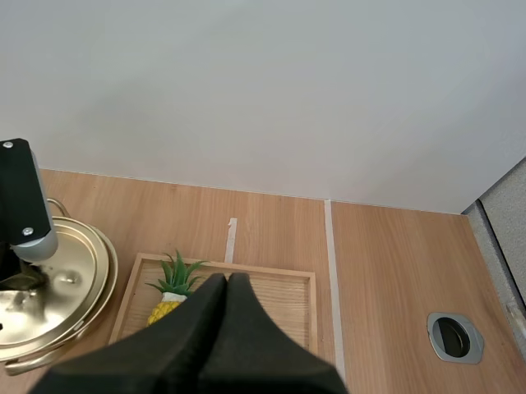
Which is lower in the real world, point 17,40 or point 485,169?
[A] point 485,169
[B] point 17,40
[A]
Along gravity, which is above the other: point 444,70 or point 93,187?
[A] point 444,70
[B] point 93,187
[A]
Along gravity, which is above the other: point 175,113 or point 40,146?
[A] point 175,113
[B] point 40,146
[A]
